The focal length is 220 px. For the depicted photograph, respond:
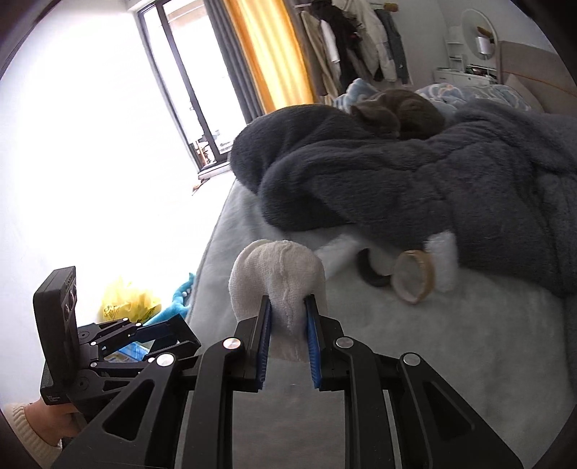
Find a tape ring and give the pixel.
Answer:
(415,276)

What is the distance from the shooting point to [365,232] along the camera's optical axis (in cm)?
30.2

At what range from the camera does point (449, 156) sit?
233 mm

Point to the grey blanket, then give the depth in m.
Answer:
(432, 180), 0.233 m

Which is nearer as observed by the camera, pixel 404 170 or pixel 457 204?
pixel 457 204

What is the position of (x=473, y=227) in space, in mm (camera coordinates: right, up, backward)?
(204, 18, -180)

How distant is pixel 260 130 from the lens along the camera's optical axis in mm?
330

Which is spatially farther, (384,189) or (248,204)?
(248,204)

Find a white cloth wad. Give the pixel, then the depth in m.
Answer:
[278,277], 0.117 m

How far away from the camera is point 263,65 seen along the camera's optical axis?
1344 mm

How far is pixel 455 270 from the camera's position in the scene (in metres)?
0.186

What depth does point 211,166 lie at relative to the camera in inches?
86.73

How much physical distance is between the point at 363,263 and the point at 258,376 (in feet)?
0.700

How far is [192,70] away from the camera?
1550mm

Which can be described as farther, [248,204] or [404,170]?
[248,204]

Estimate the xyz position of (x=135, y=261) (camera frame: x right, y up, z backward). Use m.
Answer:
(-0.937, -0.112, -1.125)

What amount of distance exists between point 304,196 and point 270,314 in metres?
0.213

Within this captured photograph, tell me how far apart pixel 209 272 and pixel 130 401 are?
0.952ft

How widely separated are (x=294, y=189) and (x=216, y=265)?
16.6 cm

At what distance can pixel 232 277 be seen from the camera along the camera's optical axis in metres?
0.129
